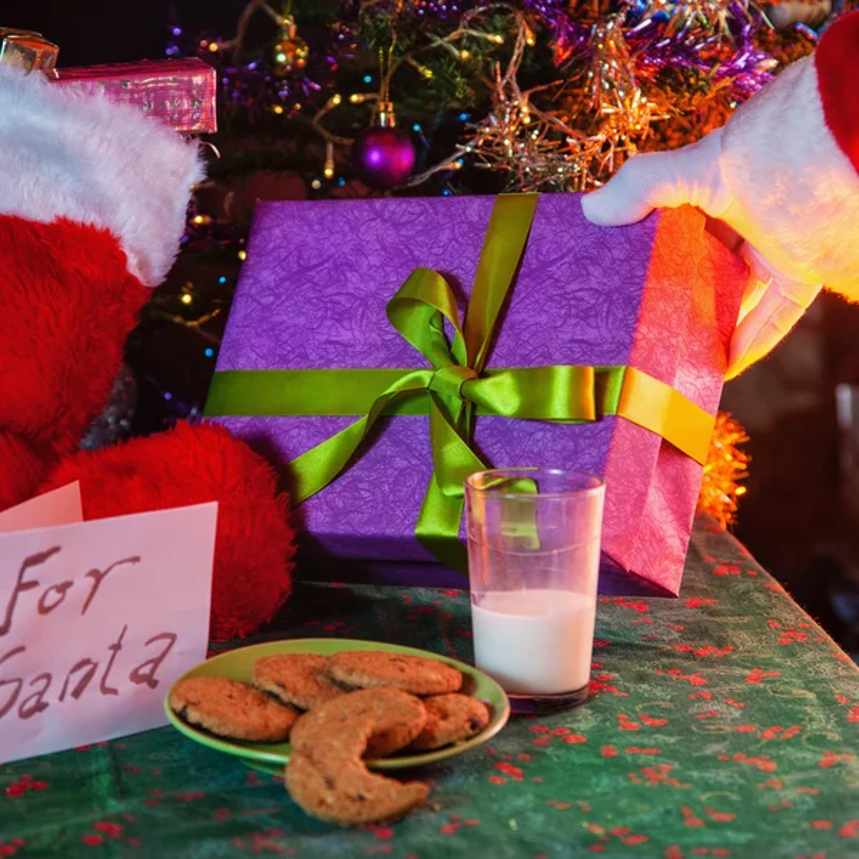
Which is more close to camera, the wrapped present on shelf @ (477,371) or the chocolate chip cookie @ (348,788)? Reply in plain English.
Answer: Measured from the camera, the closer of the wrapped present on shelf @ (477,371) and the chocolate chip cookie @ (348,788) is the chocolate chip cookie.
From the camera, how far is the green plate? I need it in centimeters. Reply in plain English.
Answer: Relative to the camera, the green plate sits at a depth of 89.7 centimetres.
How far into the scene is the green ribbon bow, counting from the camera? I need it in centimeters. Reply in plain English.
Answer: The camera sees the green ribbon bow at a depth of 103.3 centimetres.
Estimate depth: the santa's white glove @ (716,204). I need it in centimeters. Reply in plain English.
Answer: Measured from the camera, the santa's white glove @ (716,204) is 102.5 centimetres away.
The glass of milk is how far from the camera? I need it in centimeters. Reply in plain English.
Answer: From where the picture was taken, the glass of milk is about 89.0 centimetres away.
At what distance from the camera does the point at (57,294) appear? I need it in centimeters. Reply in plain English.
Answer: The image puts the point at (57,294) at a depth of 99.6 centimetres.
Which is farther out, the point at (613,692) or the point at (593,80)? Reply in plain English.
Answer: Of the point at (613,692) and the point at (593,80), the camera is farther from the point at (593,80).
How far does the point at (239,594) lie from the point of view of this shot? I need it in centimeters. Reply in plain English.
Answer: Relative to the camera, the point at (239,594) sits at a depth of 99.3 centimetres.
